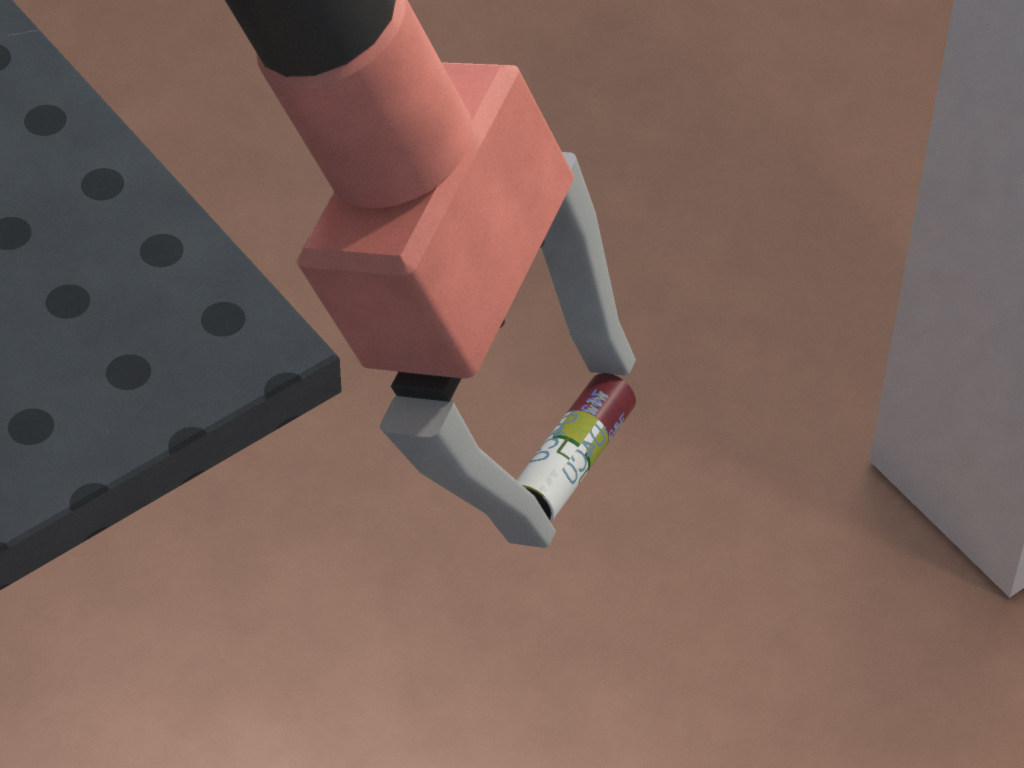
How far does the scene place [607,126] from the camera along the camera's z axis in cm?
268.3

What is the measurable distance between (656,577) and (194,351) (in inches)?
42.51

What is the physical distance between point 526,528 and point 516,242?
0.356 ft

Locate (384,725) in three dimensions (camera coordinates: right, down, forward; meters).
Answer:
(-0.100, 0.267, 2.294)

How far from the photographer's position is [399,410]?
0.944 metres

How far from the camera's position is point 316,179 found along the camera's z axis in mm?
2640

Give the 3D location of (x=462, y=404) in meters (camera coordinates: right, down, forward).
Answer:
(-0.042, 0.017, 2.487)

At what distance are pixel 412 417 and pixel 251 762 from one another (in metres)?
1.373

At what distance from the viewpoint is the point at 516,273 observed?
0.942 m

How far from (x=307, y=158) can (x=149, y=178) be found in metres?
1.246

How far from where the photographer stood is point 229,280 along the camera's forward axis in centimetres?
137.5

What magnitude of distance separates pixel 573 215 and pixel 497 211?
0.229 ft

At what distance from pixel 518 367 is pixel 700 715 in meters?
0.373

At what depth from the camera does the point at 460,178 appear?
2.984 feet

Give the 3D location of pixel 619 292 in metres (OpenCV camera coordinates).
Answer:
(0.094, -0.080, 2.564)

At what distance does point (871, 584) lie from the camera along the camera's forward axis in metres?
2.380

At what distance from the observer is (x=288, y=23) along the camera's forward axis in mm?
849

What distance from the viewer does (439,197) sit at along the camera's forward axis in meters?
0.904
